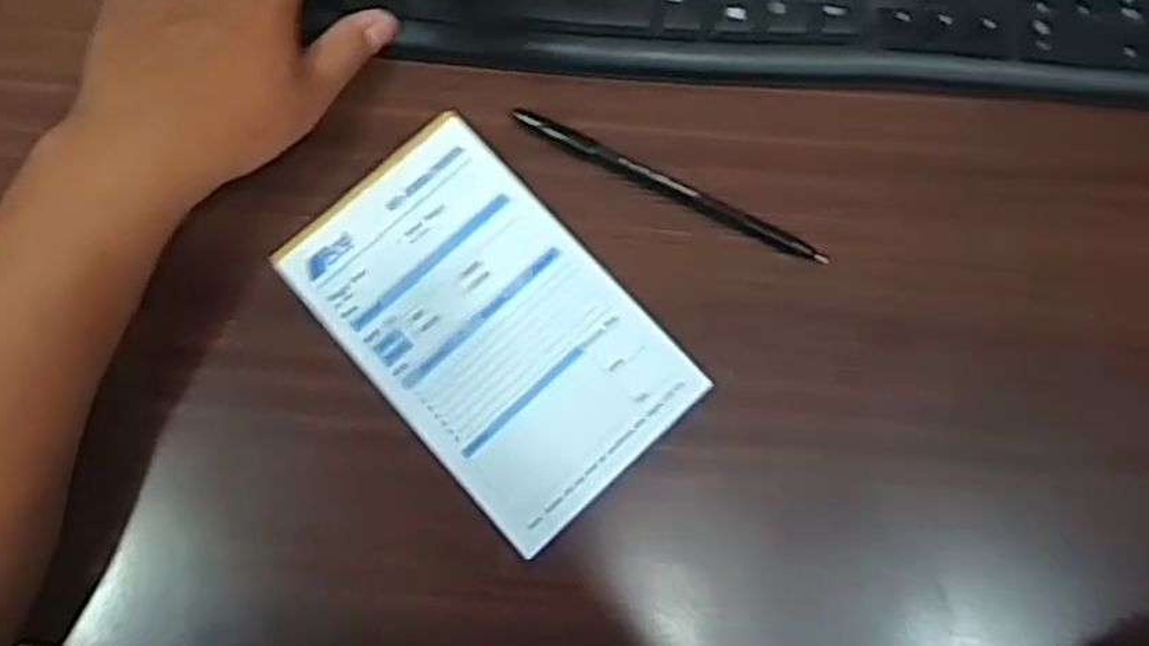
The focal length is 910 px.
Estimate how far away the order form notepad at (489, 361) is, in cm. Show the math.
Edges: (362, 178), (621, 474)
Actual size across the line of sight ≈ 17.0 cm
Size in the image = sqrt((621 - 362)^2 + (474 - 178)^2) = 393 px
Distance = focal length * actual size / size in the image = 910 * 17.0 / 393 = 39.4 cm
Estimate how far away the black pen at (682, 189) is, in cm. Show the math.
Edges: (511, 112), (827, 263)
Actual size across the line of sight ≈ 15.8 cm
Size in the image = sqrt((827 - 511)^2 + (263 - 112)^2) = 350 px
Distance = focal length * actual size / size in the image = 910 * 15.8 / 350 = 41.1 cm
